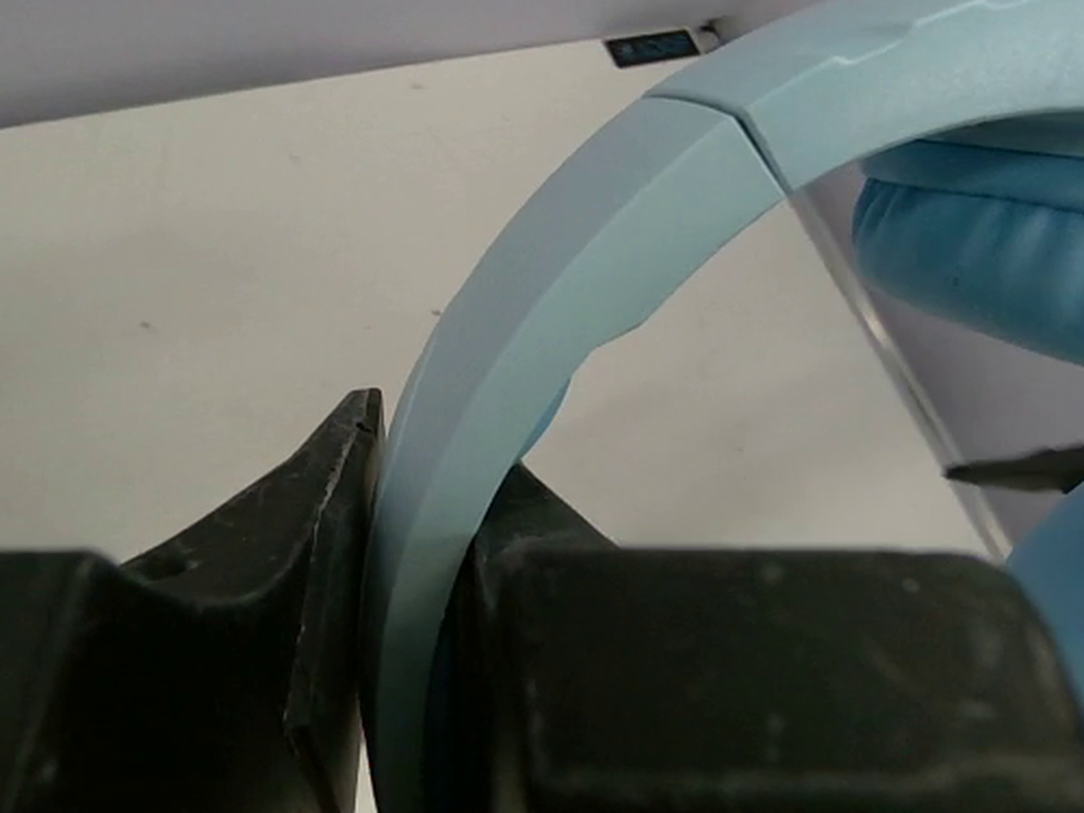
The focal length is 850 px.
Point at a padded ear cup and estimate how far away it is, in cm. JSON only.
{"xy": [1033, 248], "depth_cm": 9.3}
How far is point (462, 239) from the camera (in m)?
0.67
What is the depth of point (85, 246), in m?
0.58
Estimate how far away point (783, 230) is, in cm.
79.1
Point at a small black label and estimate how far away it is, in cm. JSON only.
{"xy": [642, 50], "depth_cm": 82.3}
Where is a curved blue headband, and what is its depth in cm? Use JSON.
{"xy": [1026, 29], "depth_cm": 7.5}
